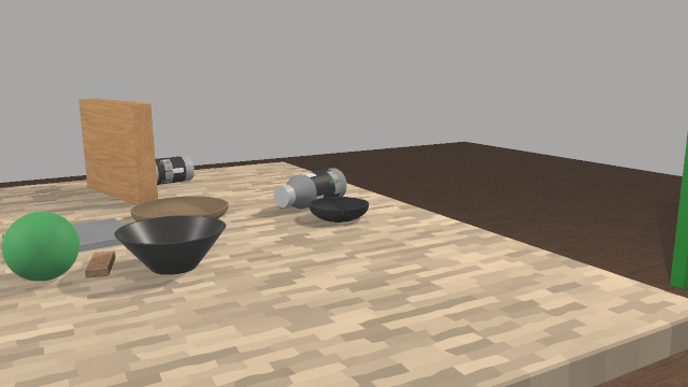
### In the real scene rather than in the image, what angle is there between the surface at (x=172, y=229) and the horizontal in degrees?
53 degrees

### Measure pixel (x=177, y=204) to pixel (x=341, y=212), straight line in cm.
24.9 centimeters

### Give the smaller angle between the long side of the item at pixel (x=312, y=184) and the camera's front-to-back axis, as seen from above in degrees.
39 degrees

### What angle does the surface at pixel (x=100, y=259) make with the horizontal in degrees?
0 degrees

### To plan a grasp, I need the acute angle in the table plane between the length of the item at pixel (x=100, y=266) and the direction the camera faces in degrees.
14 degrees

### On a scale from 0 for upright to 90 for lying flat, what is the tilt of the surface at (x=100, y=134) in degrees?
0 degrees

